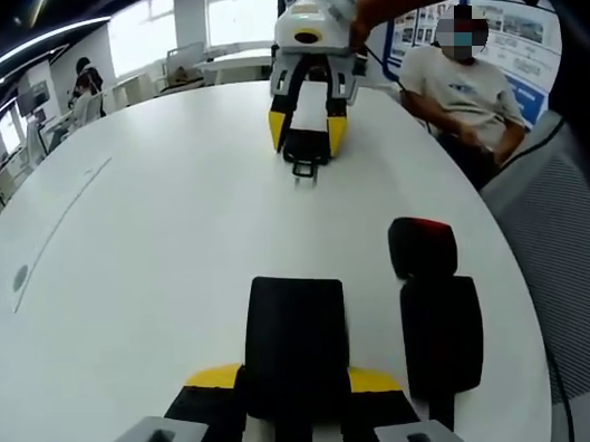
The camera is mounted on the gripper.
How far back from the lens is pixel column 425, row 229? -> 15.4 centimeters, roughly.
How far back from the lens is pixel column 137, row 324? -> 12.4 centimeters, roughly.
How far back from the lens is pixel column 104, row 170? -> 28.3 centimeters, roughly.
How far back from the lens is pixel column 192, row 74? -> 229.4 centimeters, roughly.
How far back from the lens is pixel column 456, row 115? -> 68.5 centimeters, roughly.
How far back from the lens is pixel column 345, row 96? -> 24.2 centimeters, roughly.
